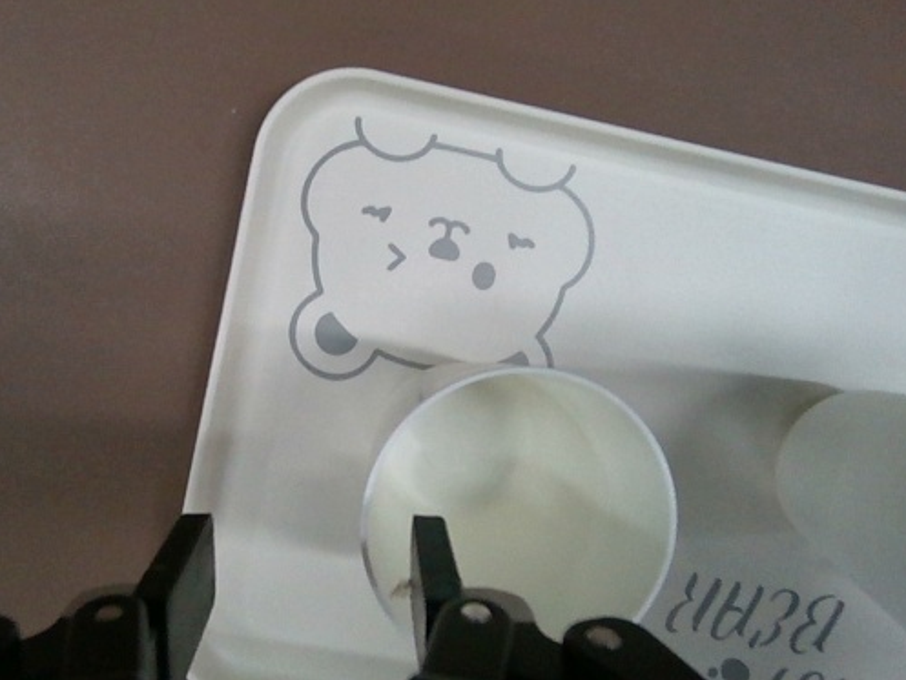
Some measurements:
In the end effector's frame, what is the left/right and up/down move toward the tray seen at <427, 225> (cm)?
It's 3.6 centimeters to the right and 8.4 centimeters up in the gripper's frame.

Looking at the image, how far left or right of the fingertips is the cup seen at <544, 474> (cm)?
About 7.4 centimeters to the right.

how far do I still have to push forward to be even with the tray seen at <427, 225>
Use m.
The tray seen at <427, 225> is 0.089 meters ahead.

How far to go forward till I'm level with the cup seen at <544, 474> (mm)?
Something like 73 millimeters.

